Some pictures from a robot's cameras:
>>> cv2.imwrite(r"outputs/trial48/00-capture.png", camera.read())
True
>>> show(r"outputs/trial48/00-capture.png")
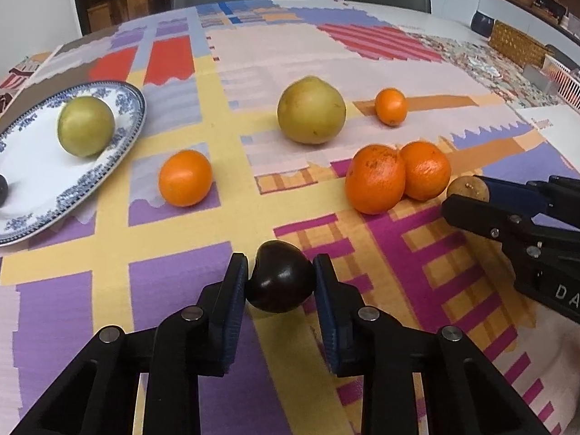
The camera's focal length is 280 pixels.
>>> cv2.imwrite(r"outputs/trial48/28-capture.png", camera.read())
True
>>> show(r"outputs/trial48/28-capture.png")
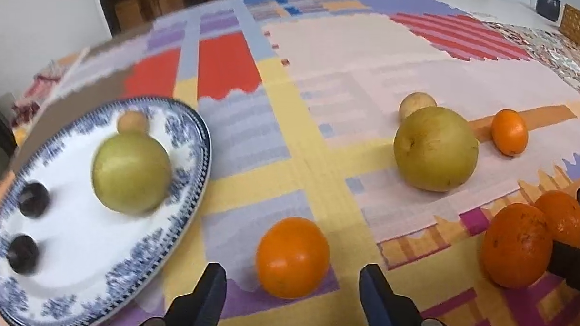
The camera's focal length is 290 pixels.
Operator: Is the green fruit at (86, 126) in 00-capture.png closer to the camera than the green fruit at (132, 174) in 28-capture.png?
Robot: No
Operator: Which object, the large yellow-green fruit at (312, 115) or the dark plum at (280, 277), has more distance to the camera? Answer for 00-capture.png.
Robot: The large yellow-green fruit
